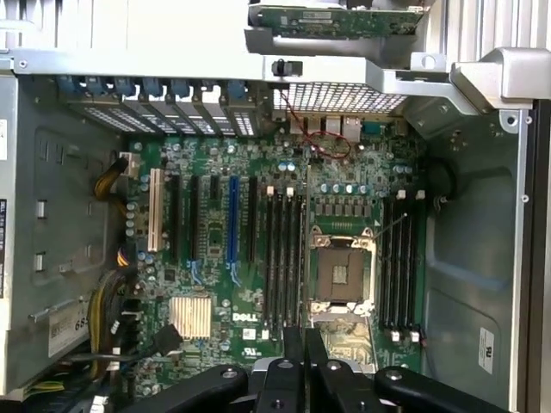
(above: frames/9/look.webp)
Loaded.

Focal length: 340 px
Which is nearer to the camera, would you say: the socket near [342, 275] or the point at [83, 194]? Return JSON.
{"estimate": "point at [83, 194]"}

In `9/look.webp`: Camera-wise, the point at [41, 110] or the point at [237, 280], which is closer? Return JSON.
{"estimate": "point at [41, 110]"}

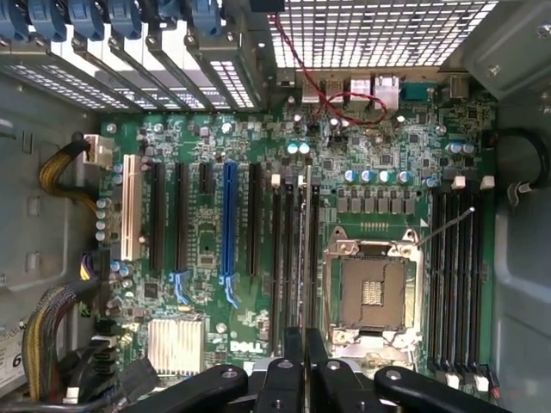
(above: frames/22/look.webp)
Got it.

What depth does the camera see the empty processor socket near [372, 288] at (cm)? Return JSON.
{"estimate_cm": 26.9}

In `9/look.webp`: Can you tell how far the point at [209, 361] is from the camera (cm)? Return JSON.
{"estimate_cm": 36.6}

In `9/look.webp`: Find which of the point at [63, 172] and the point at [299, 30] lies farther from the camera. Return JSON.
{"estimate": "point at [299, 30]"}

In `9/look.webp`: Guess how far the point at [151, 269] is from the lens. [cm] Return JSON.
{"estimate_cm": 36.4}

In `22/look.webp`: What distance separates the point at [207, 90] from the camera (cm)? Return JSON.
{"estimate_cm": 23.5}

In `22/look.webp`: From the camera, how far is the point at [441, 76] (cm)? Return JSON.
{"estimate_cm": 24.2}

